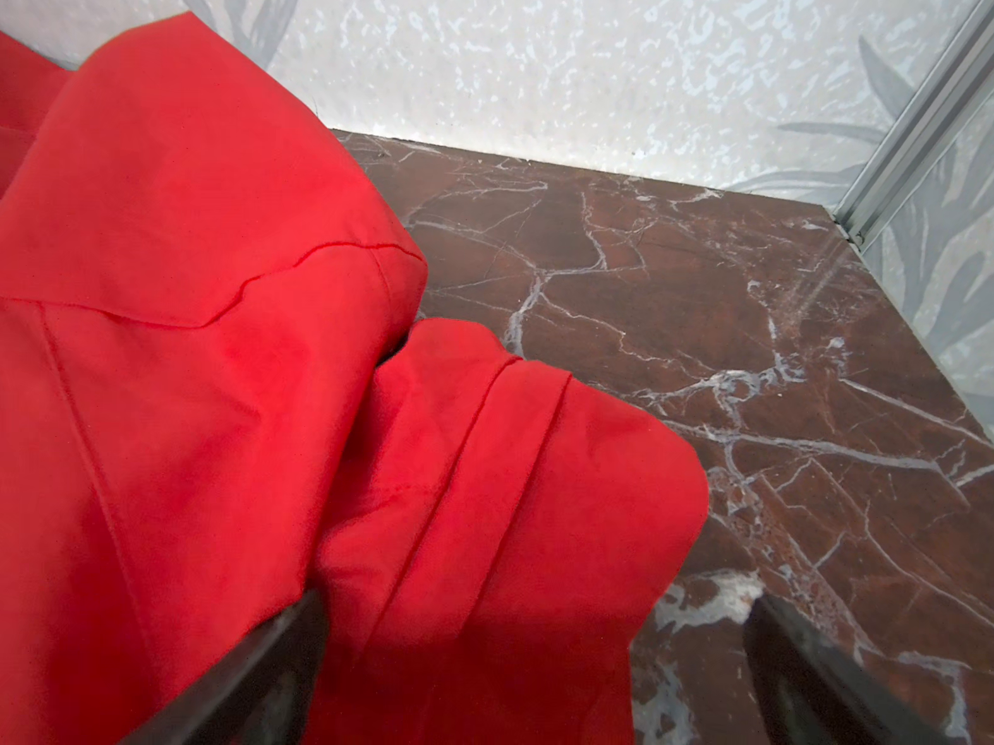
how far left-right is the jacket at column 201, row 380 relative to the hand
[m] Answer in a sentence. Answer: For the fingers to line up with the jacket at column 201, row 380, the hand should shift 0.10 metres left.
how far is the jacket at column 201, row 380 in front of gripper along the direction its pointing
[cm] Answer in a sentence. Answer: The forward offset of the jacket at column 201, row 380 from the gripper's fingertips along the tool axis is 6 centimetres.
